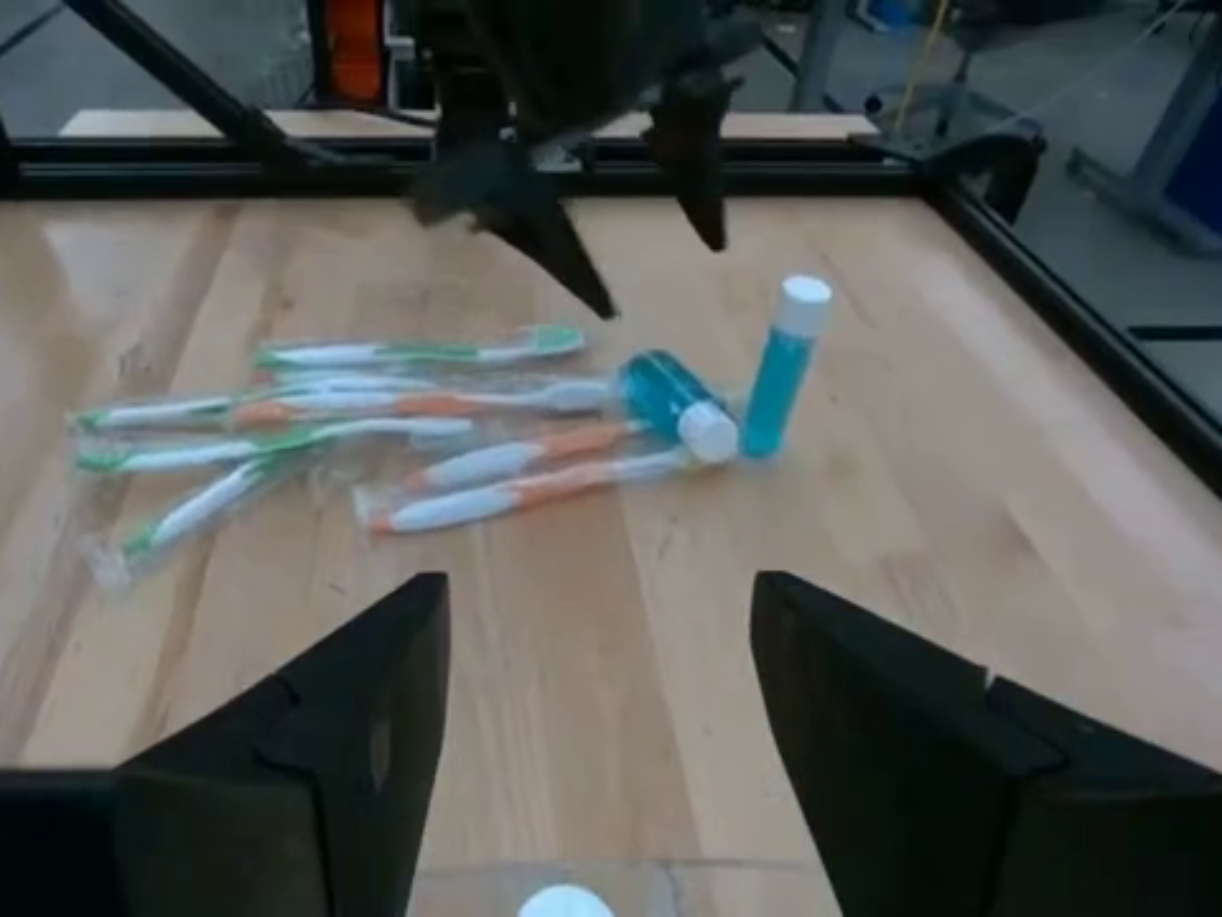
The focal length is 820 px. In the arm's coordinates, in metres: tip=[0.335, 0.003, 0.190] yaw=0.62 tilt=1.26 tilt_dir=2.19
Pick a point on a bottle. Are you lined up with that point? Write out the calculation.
Bottle: pixel (808, 296)
Spot straight below the gripper: below the image
Error right in the image ≈ 0.117 m
Error up in the image ≈ 0.255 m
Image right, in the arm's axes = (cos(yaw), sin(yaw)) = (cos(0.62), sin(0.62)) = (0.814, 0.581)
Image up, in the arm's axes = (-sin(yaw), cos(yaw)) = (-0.581, 0.814)
Move = error right × image right + error up × image up = 0.117 × (0.814, 0.581) + 0.255 × (-0.581, 0.814) = (-0.053, 0.276) m
Target = tip + move = (0.335, 0.003) + (-0.053, 0.276) = (0.282, 0.279) m
Distance to move = √((-0.053)² + 0.276²) = 0.281 m
Lined up (within 0.02 m)? 0.281 ≥ 0.02, so no
